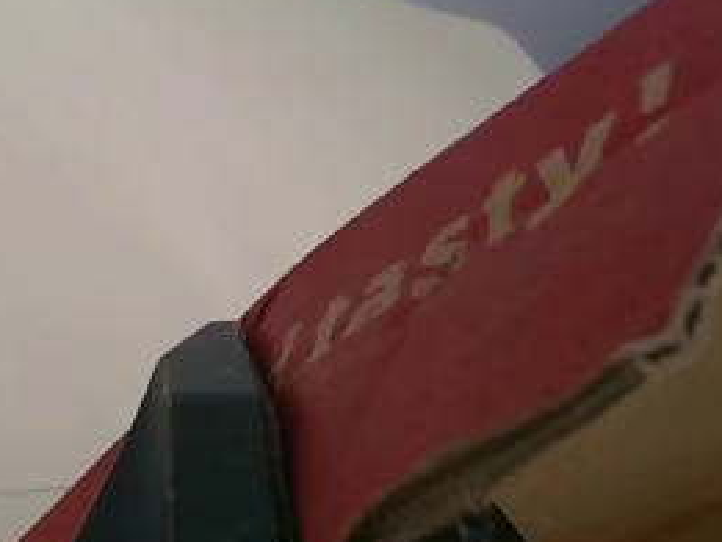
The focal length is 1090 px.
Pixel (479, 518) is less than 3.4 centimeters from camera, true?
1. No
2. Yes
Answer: 1. No
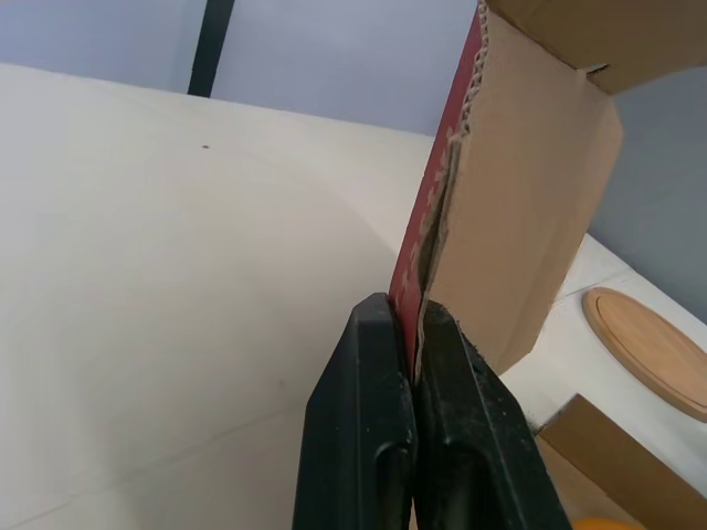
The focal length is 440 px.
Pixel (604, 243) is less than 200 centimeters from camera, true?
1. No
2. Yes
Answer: 2. Yes
